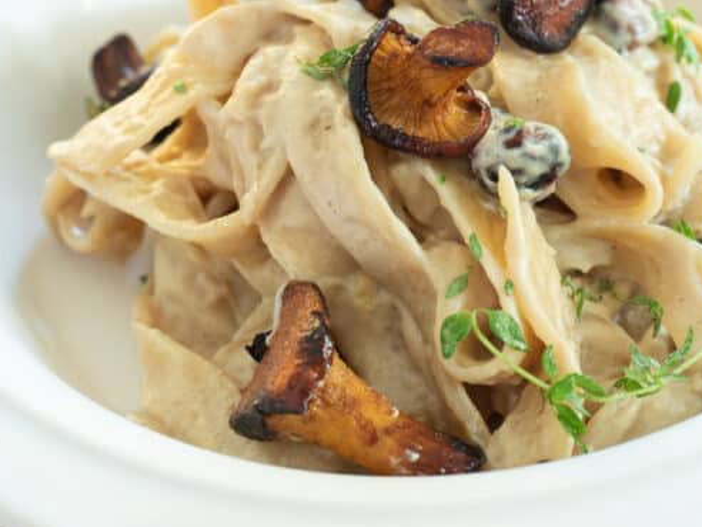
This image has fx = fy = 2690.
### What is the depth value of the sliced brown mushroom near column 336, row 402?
0.465 m

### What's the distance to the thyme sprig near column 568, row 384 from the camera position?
0.463 m

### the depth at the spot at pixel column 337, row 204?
0.489 m

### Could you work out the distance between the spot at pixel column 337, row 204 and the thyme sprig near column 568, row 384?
0.056 m

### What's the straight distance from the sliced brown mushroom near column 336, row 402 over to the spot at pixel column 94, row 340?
0.077 m

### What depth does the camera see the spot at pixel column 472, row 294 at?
0.487 m

